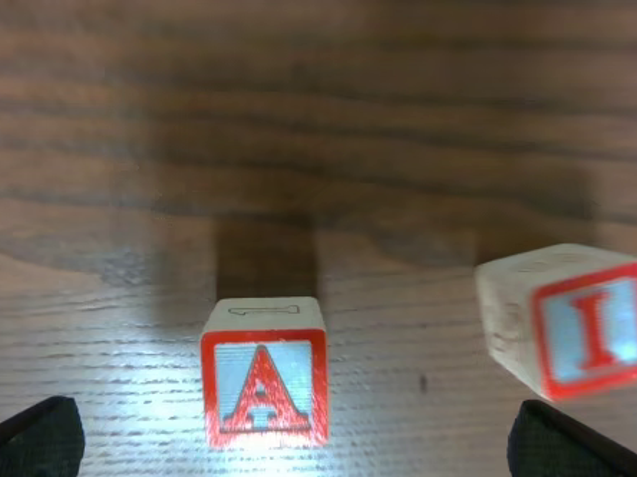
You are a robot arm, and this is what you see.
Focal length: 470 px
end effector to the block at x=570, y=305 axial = 0.9 in
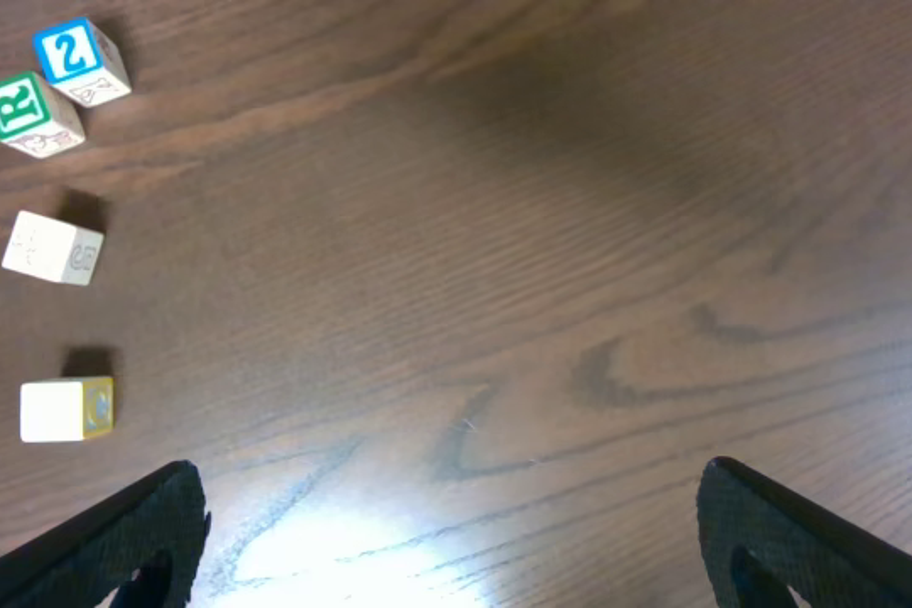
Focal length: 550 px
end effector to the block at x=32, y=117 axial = 8.8 in
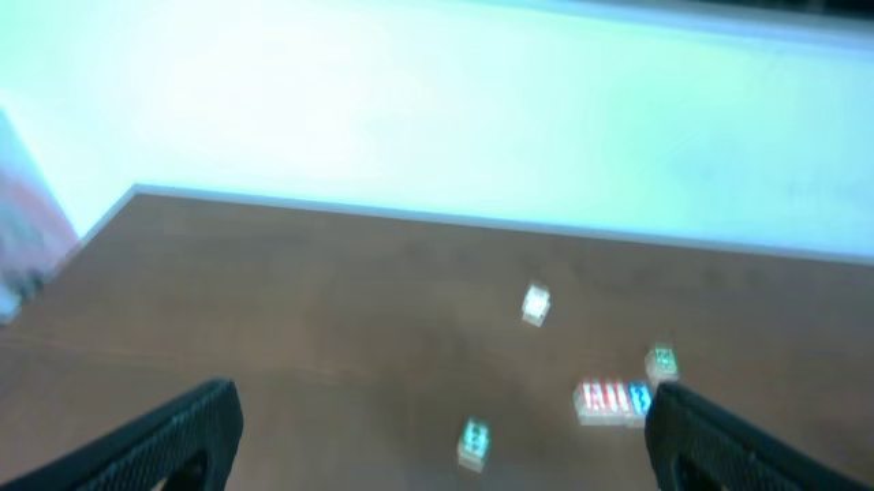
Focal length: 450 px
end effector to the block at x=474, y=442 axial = 11.0 in
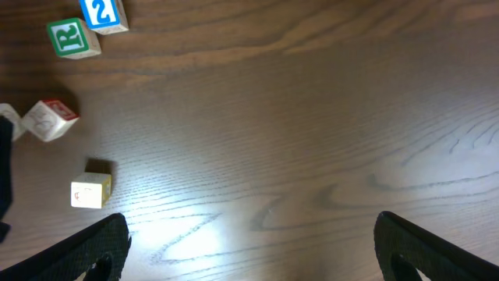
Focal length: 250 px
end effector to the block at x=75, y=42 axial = 7.0 in
